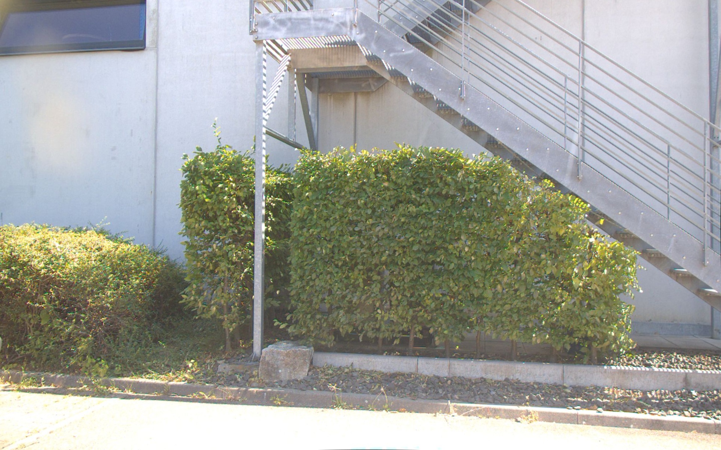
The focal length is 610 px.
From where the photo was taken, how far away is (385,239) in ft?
18.3

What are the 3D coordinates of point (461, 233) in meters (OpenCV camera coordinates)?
(0.85, 0.10, 5.40)

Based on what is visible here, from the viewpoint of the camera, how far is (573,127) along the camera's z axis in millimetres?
6400

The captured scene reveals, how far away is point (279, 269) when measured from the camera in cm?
672

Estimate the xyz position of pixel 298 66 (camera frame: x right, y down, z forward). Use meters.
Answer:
(-0.77, -1.68, 6.87)

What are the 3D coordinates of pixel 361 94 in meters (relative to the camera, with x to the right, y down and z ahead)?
(-0.06, -1.59, 7.96)

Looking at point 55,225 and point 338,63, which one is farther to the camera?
point 55,225

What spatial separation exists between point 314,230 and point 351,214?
0.36 metres

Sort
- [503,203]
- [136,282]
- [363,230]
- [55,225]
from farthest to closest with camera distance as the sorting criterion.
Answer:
[55,225] → [136,282] → [363,230] → [503,203]

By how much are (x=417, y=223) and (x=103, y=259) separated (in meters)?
3.31

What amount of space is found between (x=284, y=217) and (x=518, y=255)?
8.72ft

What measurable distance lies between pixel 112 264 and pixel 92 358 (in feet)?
3.01

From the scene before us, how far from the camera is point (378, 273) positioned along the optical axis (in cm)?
566

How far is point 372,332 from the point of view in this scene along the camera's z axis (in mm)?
5853

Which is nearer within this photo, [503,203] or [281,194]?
[503,203]

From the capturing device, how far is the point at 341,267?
573cm

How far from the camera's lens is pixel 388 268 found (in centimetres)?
559

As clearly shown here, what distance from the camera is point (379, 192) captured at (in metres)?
5.54

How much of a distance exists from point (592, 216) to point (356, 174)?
7.96 ft

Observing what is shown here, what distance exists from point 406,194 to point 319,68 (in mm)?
2216

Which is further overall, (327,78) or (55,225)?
(55,225)

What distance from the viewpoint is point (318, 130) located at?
7937mm

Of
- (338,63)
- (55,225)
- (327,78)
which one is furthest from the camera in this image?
(55,225)
